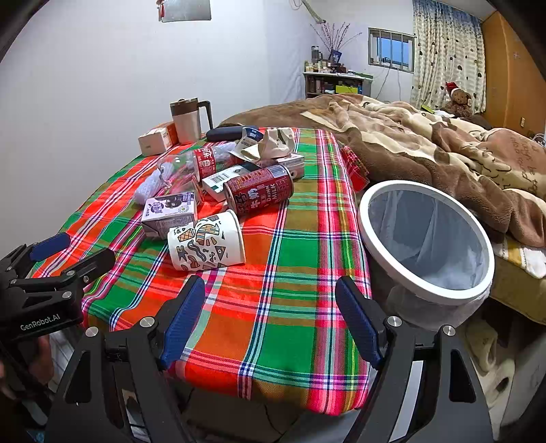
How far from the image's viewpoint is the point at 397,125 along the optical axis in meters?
0.79

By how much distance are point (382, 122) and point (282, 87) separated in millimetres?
1373

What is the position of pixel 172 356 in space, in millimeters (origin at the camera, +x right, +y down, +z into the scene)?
(-37, 52, 65)

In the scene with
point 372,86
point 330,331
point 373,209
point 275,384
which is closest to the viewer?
point 275,384

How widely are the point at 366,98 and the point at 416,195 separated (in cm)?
134.0

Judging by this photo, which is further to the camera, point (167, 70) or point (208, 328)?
point (167, 70)

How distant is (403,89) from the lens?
1.68 m

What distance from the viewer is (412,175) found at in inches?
18.00

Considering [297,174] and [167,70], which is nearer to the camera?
[297,174]

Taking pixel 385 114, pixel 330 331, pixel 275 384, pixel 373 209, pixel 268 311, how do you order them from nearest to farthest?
pixel 275 384, pixel 330 331, pixel 268 311, pixel 373 209, pixel 385 114

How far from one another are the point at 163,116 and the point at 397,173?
4.034 feet

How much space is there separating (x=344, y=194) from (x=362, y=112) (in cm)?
98.6

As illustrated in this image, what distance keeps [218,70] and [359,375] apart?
1.66 meters

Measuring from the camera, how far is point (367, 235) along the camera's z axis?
227 mm

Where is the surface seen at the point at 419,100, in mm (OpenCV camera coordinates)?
(1707, -1413, 1571)

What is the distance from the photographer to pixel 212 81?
1.17 metres

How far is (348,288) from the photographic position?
98 millimetres

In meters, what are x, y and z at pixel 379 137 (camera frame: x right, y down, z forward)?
(0.423, -0.333, 0.659)

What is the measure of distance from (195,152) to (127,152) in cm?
93.7

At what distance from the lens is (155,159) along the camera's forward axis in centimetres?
48.8

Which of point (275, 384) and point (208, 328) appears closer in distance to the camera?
point (275, 384)

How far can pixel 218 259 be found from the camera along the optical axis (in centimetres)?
21.4

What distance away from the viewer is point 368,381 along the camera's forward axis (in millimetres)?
117
